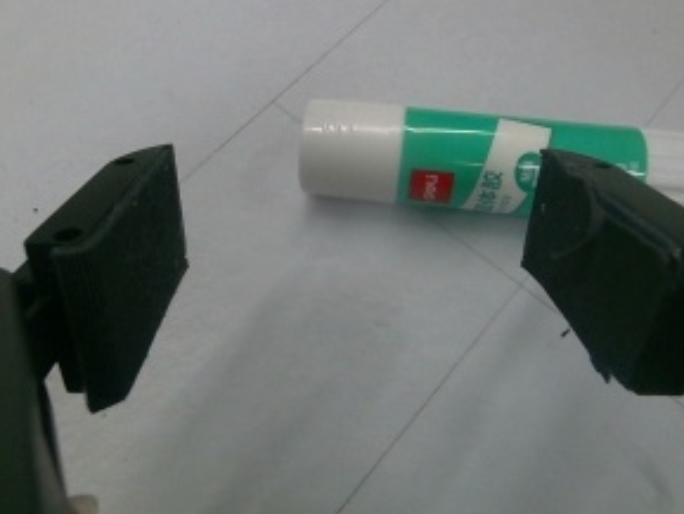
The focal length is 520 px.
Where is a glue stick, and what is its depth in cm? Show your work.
Position in the image: (386, 152)
Edge pixels: (500, 211), (509, 117)
Size in pixels = sqrt((509 - 500)^2 + (211 - 117)^2) = 94 px
Actual size ≈ 2.3 cm
Depth = focal length * actual size / size in pixels = 520 * 2.3 / 94 = 12.7 cm
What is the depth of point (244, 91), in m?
0.17
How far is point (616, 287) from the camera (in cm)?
7.9
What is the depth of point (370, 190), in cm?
13.5
